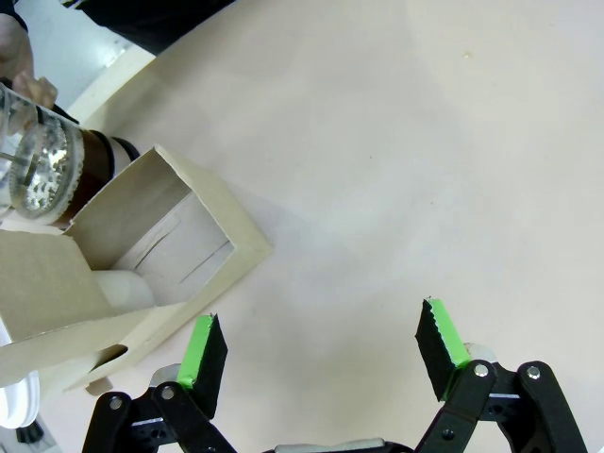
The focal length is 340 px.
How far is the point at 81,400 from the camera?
0.928 feet

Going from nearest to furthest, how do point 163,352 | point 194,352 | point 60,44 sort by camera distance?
point 194,352 → point 163,352 → point 60,44

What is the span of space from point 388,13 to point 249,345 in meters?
0.32

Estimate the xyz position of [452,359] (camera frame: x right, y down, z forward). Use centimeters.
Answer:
(4.8, 4.1, 9.7)

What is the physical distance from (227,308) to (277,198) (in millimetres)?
97

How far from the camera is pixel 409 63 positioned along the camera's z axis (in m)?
0.26

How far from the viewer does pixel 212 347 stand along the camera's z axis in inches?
4.72

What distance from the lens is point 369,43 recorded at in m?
0.27

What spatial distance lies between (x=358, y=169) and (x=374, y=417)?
19.8cm

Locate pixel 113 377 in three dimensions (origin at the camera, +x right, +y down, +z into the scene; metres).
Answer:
(-0.184, 0.143, 0.279)

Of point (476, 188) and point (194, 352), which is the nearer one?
point (194, 352)

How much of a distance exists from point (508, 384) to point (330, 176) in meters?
0.21

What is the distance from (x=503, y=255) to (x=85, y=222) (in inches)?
12.31

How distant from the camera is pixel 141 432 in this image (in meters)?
0.08

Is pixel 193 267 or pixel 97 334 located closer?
pixel 97 334

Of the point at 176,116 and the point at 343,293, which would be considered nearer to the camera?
the point at 343,293

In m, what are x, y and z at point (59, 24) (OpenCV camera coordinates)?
(-1.491, -1.279, 1.442)

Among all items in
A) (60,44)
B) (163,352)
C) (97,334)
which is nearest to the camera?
(97,334)

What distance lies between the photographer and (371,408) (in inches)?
9.54

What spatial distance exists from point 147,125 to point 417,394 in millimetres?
338

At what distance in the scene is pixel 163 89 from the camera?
299mm

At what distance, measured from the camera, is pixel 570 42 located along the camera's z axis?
0.784 feet

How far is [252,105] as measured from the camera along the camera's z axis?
282mm
